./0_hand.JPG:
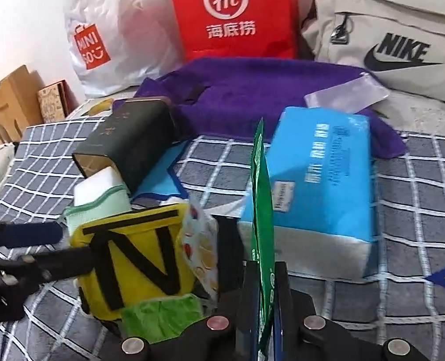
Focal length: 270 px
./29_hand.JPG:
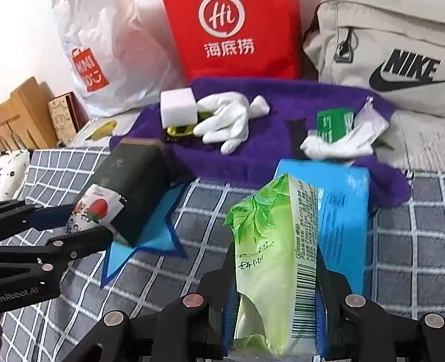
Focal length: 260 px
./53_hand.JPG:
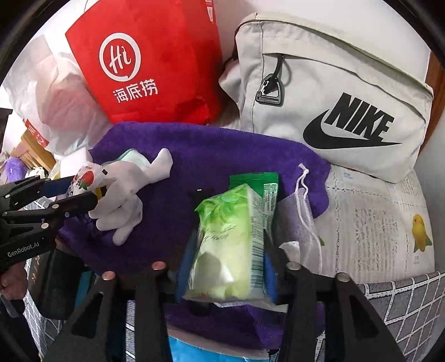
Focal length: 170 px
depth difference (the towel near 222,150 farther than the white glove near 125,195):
2.2 in
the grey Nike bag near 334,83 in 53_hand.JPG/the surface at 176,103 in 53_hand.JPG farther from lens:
the surface at 176,103 in 53_hand.JPG
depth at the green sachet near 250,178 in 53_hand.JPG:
7.4 in
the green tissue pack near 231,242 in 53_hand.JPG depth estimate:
3.9 in
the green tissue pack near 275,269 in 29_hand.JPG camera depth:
3.4 in
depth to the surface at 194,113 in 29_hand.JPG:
14.2 in
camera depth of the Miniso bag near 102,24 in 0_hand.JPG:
16.7 in
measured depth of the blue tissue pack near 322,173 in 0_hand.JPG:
7.3 in
